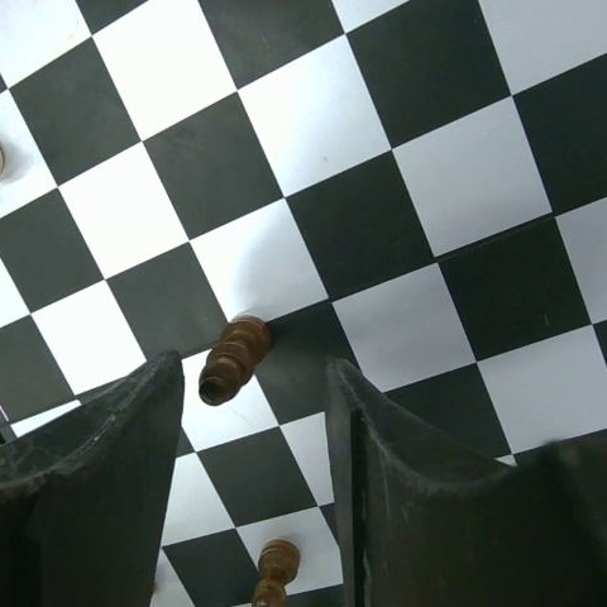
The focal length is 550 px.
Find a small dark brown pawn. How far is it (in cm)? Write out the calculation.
Location: (243, 347)
Endpoints: (213, 348), (252, 374)
Size in pixels = sqrt((252 - 213)^2 + (374 - 348)^2) = 47 px
Physical size: about 1.3 cm
Depth = focal length * physical size / size in pixels = 550 * 1.3 / 47 = 15.2 cm
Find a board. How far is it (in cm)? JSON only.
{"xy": [484, 186], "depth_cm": 15.9}
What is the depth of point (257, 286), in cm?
18.2
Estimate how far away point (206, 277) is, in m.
0.185
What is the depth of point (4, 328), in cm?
20.8
